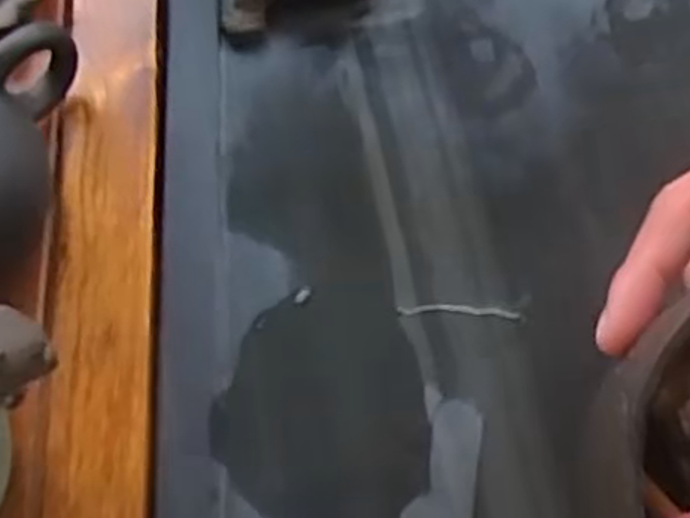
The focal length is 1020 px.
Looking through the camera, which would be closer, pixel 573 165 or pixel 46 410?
pixel 46 410

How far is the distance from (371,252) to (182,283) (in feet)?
0.252

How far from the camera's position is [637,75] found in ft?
1.452

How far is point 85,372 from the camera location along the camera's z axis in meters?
0.387

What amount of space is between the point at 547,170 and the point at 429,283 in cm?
7.3

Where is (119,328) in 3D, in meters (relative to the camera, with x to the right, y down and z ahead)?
(-0.087, 0.027, 0.394)

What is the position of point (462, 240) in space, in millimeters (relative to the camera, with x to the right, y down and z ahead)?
(48, -8, 416)

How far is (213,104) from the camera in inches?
16.99

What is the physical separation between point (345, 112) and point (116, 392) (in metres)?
0.149

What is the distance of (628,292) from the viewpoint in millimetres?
270

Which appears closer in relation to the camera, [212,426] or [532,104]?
[212,426]

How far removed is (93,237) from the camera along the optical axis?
0.404 metres

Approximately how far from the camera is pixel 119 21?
0.437 meters

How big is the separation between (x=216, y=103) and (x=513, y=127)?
0.127 m

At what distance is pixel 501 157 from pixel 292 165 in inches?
3.48

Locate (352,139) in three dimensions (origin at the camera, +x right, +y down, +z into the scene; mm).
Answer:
(3, -50, 425)

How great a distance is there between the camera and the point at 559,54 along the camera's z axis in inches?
17.52

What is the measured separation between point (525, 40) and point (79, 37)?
194mm

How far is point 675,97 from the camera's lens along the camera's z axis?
1.436ft

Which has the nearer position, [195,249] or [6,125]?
[6,125]

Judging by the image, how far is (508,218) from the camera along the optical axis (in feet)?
1.384
